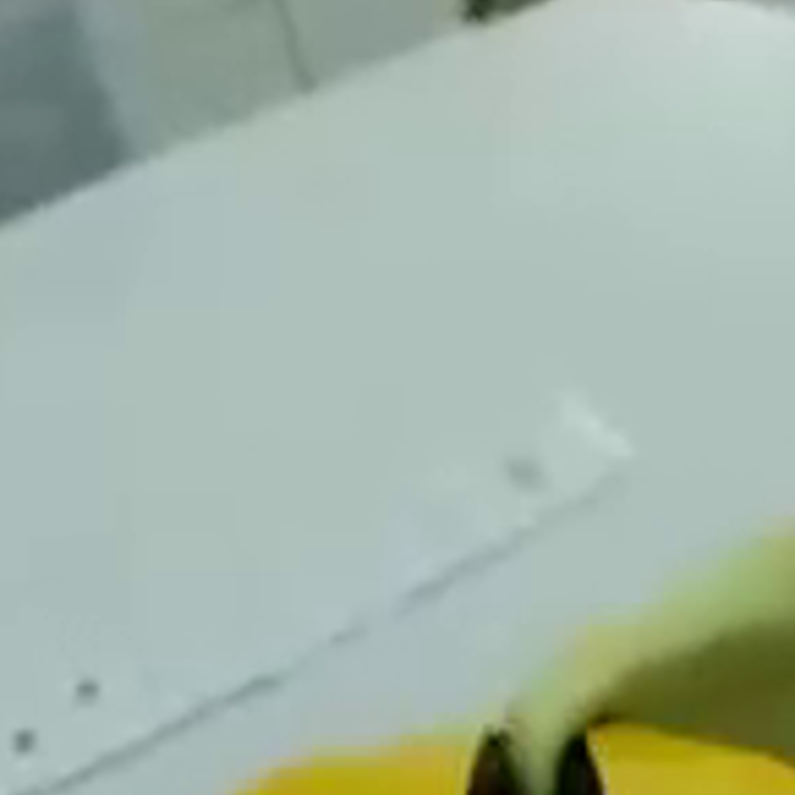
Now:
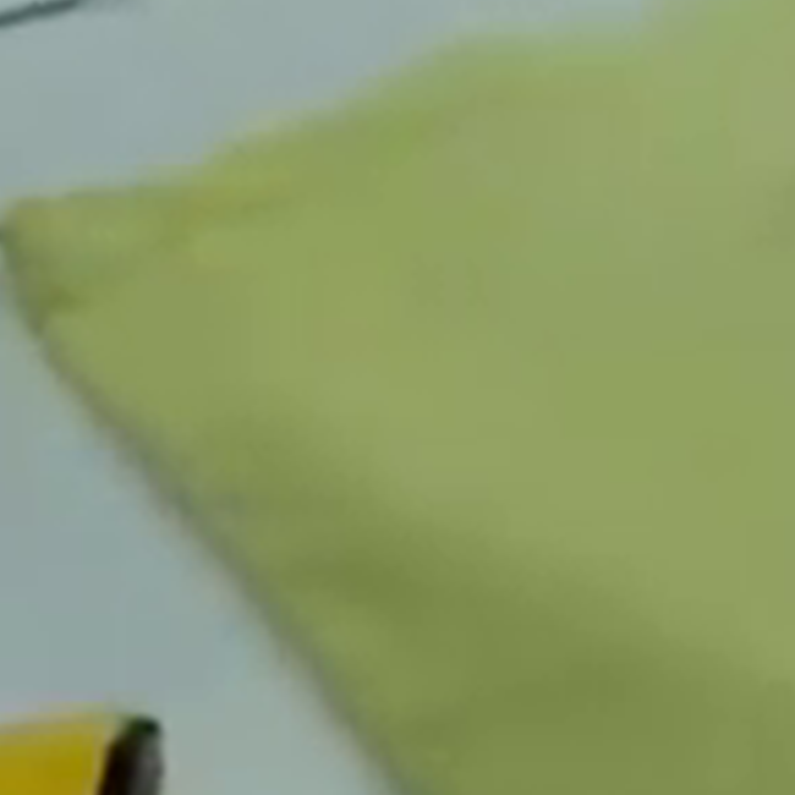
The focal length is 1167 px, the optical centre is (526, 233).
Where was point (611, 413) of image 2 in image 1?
out of view
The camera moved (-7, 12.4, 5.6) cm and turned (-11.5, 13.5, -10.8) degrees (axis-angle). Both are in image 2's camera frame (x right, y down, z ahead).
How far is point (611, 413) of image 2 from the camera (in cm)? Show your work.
Same point in image 1: out of view, so can't triangulate
Depth by eye ≈ 21.0 cm
